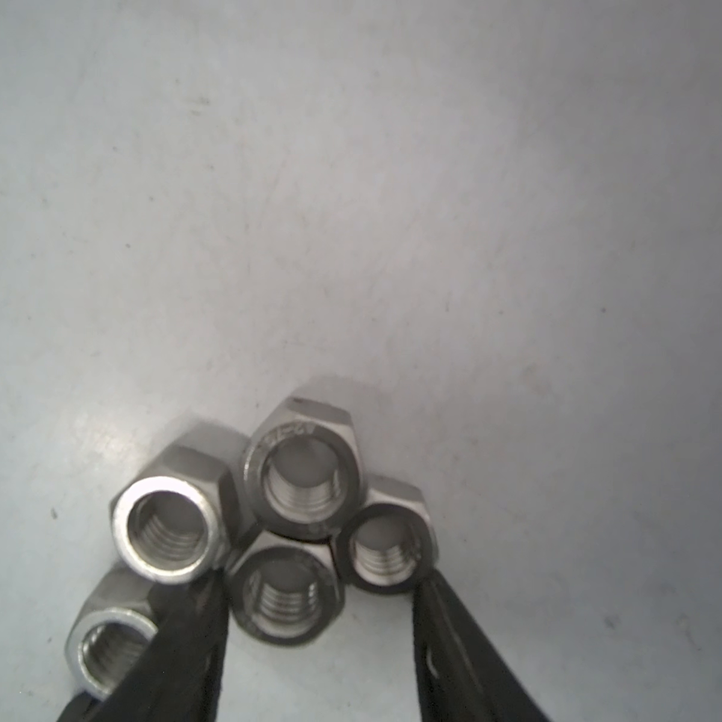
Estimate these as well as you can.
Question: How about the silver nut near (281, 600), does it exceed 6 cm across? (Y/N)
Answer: N

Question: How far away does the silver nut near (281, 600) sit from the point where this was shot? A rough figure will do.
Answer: About 9 cm

